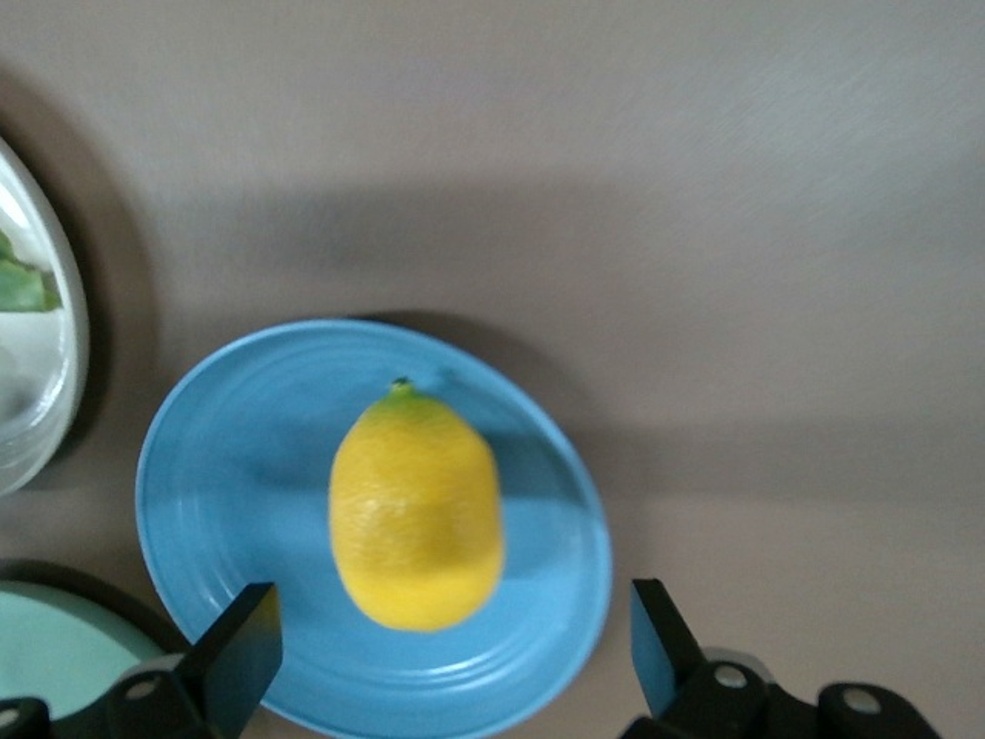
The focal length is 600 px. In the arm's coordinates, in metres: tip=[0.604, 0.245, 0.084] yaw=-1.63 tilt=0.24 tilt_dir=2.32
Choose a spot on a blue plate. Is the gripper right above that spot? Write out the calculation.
Blue plate: at (539, 462)
Spot straight below the gripper: (486, 504)
Error right in the picture ~ 0.016 m
Error up in the picture ~ 0.003 m
Picture right, in the arm's axes = (cos(yaw), sin(yaw)) = (cos(-1.63), sin(-1.63)) = (-0.059, -0.998)
Picture up, in the arm's axes = (-sin(yaw), cos(yaw)) = (0.998, -0.059)
Move = error right * picture right + error up * picture up = 0.016 * (-0.059, -0.998) + 0.003 * (0.998, -0.059) = (0.002, -0.016) m
New position = tip + move = (0.604, 0.245) + (0.002, -0.016) = (0.606, 0.229) m
Distance to move = sqrt(0.002**2 + (-0.016)**2) = 0.016 m
Lined up (within 0.02 m)? 0.016 < 0.02, so yes
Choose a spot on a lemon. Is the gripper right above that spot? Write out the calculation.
Lemon: at (416, 511)
Spot straight below the gripper: (486, 504)
Error right in the picture ~ -0.021 m
Error up in the picture ~ 0.004 m
Picture right, in the arm's axes = (cos(yaw), sin(yaw)) = (cos(-1.63), sin(-1.63)) = (-0.059, -0.998)
Picture up, in the arm's axes = (-sin(yaw), cos(yaw)) = (0.998, -0.059)
Move = error right * picture right + error up * picture up = -0.021 * (-0.059, -0.998) + 0.004 * (0.998, -0.059) = (0.005, 0.021) m
New position = tip + move = (0.604, 0.245) + (0.005, 0.021) = (0.609, 0.266) m
Distance to move = sqrt(0.005**2 + 0.021**2) = 0.022 m
Lined up (within 0.02 m)? 0.022 >= 0.02, so no
